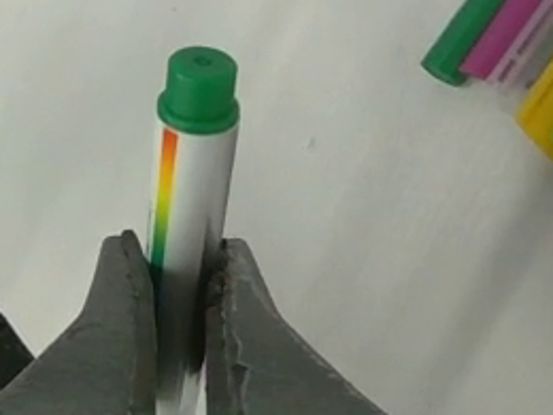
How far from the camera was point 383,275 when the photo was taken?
0.272 metres

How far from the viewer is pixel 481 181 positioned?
0.837ft

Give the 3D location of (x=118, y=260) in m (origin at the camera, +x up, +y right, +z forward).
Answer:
(-0.007, -0.022, 0.128)

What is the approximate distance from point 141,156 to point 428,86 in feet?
0.444

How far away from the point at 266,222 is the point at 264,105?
42mm

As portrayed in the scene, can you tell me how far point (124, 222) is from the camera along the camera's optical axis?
0.364 meters

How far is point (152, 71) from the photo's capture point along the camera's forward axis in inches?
14.68

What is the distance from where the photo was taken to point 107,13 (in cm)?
40.4

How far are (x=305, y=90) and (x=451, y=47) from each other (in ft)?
0.212

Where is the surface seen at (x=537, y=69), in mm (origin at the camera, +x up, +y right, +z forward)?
(36, 66, 241)

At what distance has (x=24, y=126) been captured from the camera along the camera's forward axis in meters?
0.437

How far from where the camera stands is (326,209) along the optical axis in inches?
11.49

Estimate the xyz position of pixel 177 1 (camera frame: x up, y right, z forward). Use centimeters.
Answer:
(8.4, -4.1, 37.0)

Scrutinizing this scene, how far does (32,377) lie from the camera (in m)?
0.088

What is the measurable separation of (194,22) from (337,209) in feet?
0.374

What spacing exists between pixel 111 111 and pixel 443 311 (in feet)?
0.614

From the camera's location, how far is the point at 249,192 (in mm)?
318
